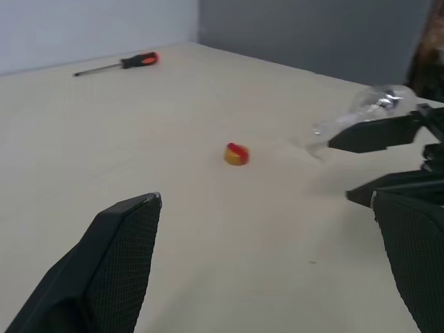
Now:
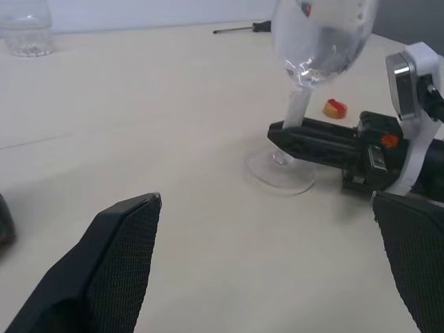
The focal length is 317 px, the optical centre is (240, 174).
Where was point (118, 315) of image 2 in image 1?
on the gripper
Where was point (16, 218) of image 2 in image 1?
out of view
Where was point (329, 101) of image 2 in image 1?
[228, 146]
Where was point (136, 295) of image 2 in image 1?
on the gripper
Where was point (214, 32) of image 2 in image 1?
[75, 74]
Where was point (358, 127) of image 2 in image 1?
moved
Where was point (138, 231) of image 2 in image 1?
on the gripper
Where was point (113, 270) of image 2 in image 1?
on the gripper
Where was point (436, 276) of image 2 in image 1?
on the gripper
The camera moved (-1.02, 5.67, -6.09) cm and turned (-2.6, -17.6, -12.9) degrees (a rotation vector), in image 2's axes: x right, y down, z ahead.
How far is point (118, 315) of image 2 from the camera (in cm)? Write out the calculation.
In image 1: it moves with the camera, so can't triangulate
Depth by eye ≈ 6.9 cm
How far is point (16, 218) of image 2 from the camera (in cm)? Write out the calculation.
In image 1: out of view, so can't triangulate
Depth by eye ≈ 23.1 cm
